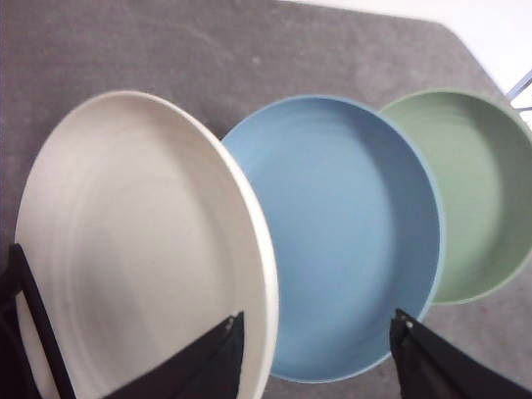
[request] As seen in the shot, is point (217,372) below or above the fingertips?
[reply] Below.
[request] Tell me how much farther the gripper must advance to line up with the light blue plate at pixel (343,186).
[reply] Approx. 20.9 centimeters.
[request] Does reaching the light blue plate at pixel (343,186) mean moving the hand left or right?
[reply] Right.
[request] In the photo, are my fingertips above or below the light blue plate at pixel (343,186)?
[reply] Below.
